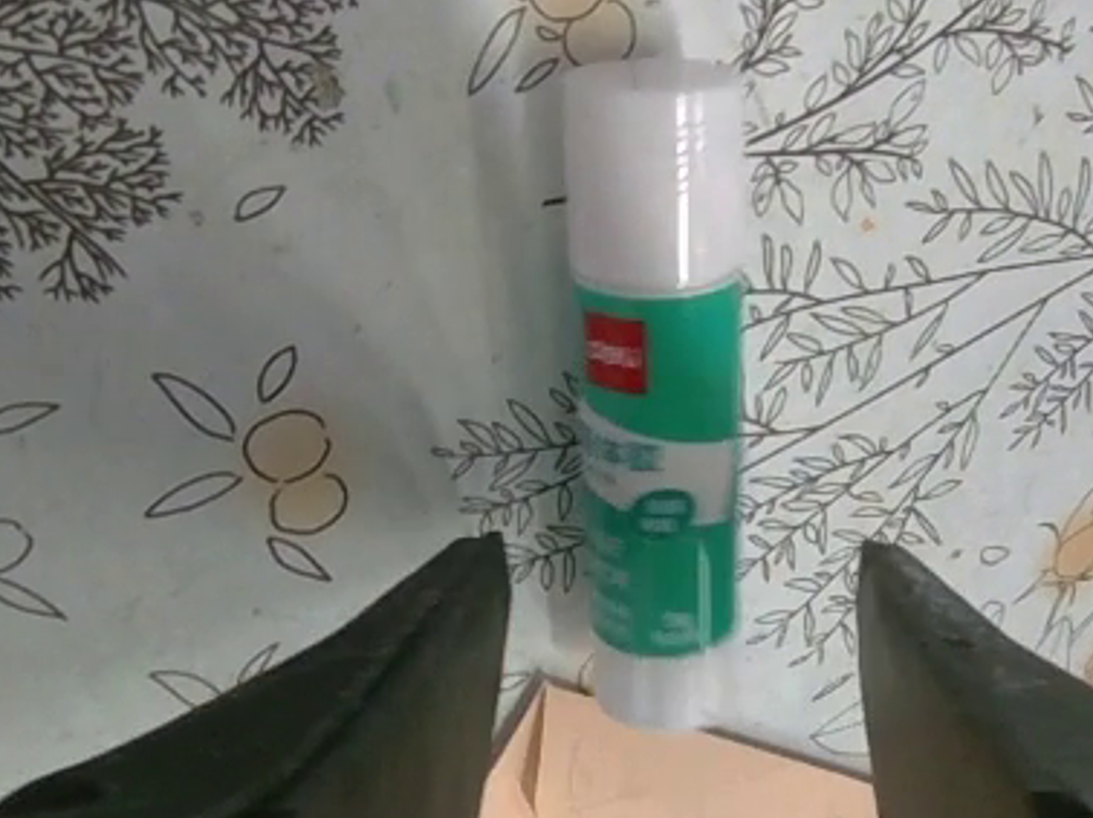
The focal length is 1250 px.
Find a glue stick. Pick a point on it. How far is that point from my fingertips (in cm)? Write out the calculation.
Where the fingertips would meet: at (675, 568), depth ≈ 14.9 cm
Glue stick: at (657, 154), depth ≈ 13.0 cm
Ahead = object depth − fingertip depth = 13.0 − 14.9 = -1.9 cm
Right of the fingertips ≈ -0.2 cm
Down from the fingertips ≈ -4.6 cm
Straight-line distance = √(ahead² + right² + down²) = √((-1.9)² + (-0.2)² + (-4.6)²) = 5.0 cm
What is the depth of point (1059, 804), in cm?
7.3
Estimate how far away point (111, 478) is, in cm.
13.4
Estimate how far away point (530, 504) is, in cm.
15.9
